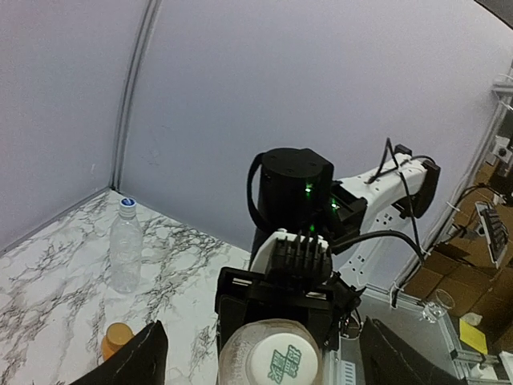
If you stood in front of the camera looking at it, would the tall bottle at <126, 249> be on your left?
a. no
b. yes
a. no
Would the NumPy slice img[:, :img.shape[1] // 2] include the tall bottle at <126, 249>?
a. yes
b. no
a. yes
